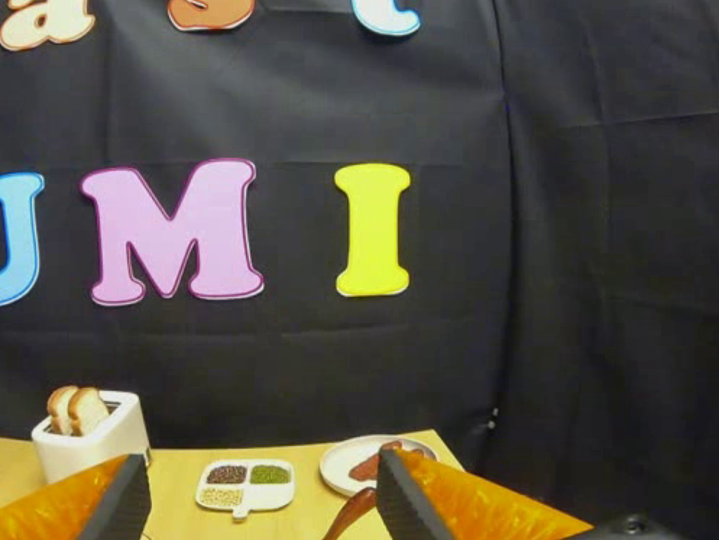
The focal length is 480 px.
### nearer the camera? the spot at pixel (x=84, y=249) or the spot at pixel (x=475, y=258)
the spot at pixel (x=84, y=249)

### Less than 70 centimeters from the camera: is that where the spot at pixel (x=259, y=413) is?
no

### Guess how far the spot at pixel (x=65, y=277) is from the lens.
approximately 79.2 centimeters

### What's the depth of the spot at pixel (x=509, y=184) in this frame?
approximately 112.4 centimeters

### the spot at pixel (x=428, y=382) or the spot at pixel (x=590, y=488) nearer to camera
the spot at pixel (x=590, y=488)

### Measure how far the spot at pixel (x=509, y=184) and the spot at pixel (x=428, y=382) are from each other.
approximately 58.6 centimeters

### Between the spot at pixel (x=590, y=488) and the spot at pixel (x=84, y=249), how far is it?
approximately 121.9 centimeters

